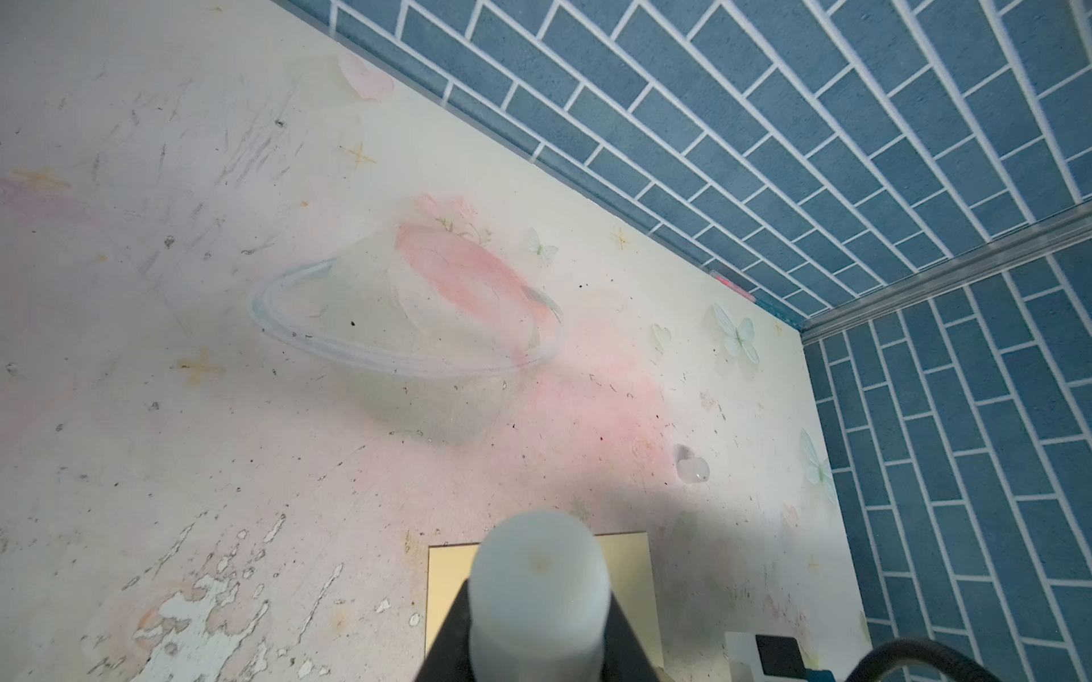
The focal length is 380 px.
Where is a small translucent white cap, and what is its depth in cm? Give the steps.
Position in the image: (540, 538)
Endpoints: (468, 587), (609, 587)
Span in the image = 609 − 468 = 141 px
Physical span ≈ 2.3 cm
Depth = focal length × physical span / span in the image = 380 × 2.3 / 141 = 6.2 cm
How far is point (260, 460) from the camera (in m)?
0.24
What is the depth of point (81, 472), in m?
0.20
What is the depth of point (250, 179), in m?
0.30
